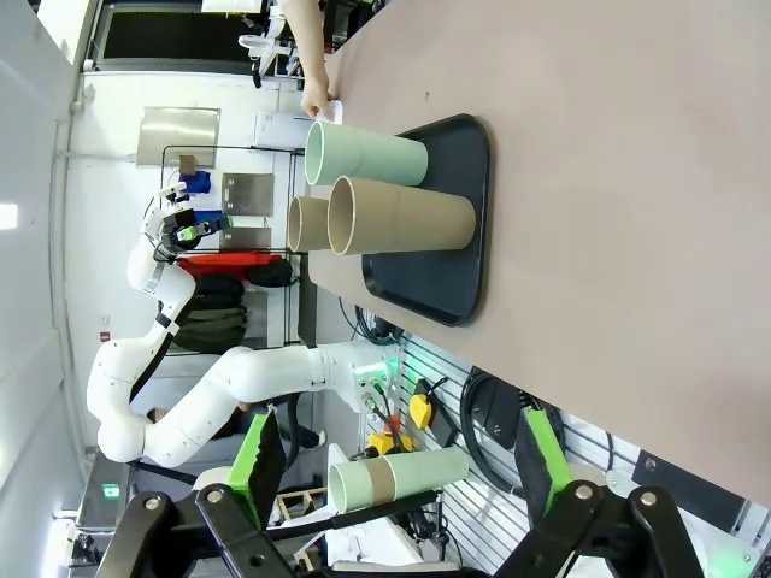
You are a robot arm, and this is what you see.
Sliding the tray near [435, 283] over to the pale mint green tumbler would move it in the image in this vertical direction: up.
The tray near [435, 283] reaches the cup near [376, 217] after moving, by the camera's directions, 0.08 m left, 0.06 m up and 0.15 m back.
